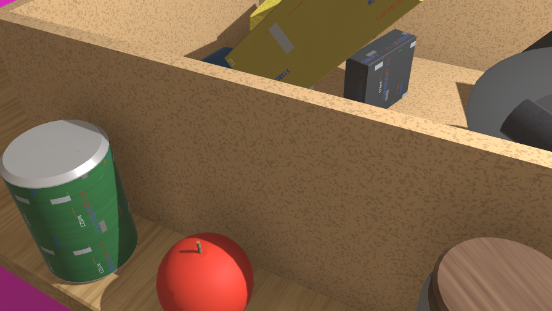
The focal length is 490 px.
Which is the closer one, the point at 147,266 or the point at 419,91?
the point at 147,266

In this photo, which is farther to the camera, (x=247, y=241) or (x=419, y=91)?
(x=419, y=91)

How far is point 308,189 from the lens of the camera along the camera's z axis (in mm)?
314

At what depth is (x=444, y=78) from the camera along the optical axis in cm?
60.5

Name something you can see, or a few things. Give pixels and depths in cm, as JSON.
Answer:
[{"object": "can", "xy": [71, 199], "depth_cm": 33.2}, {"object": "box", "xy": [381, 70], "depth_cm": 50.7}]

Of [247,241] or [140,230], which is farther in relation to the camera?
[140,230]

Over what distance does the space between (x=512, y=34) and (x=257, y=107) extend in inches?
16.37

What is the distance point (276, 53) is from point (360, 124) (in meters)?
0.122

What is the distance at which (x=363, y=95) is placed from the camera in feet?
1.666

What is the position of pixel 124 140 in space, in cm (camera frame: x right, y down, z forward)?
(-11.8, -1.2, 38.3)

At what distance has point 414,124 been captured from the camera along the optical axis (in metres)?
0.254

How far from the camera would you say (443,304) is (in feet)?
0.691

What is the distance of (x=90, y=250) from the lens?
366mm

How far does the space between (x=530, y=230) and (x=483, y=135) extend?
5.5 cm

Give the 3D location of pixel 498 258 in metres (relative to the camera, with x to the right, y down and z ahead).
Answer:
(0.103, 0.047, 0.228)

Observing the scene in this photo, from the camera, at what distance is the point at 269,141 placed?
305 mm

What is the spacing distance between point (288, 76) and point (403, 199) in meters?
0.135

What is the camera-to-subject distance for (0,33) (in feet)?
1.248
